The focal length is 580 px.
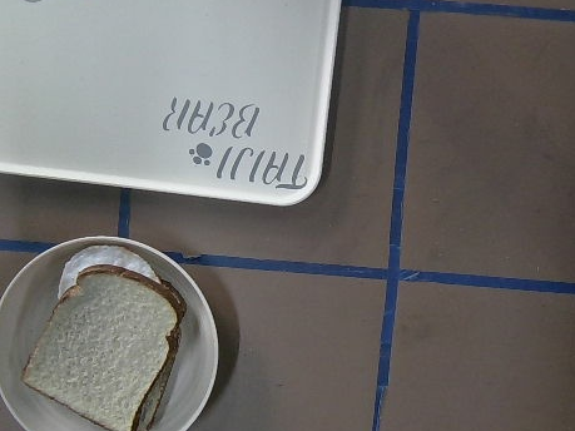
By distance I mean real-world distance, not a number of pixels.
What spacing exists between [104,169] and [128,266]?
0.091 m

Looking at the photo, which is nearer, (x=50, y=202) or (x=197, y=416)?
(x=197, y=416)

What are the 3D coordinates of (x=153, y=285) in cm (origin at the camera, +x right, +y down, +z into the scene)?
(-11.1, 5.8, 48.7)

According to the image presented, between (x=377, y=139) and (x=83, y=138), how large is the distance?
26.0cm

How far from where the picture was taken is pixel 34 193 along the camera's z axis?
538 mm

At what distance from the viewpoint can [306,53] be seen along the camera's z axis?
516mm

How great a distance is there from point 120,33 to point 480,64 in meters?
0.315

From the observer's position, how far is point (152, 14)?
527 millimetres

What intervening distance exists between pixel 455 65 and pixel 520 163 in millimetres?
102

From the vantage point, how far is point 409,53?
510 mm

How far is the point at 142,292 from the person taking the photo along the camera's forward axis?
1.578ft

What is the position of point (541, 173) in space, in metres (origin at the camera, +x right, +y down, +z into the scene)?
(0.222, -0.037, 0.500)

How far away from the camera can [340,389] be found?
513mm

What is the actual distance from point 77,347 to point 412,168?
329 millimetres

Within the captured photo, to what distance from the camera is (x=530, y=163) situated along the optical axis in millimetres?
501

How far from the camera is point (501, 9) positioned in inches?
19.84

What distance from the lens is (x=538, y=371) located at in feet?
1.640

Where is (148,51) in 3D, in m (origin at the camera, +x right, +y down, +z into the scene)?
(-0.121, -0.143, 0.527)

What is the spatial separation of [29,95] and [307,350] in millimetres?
334
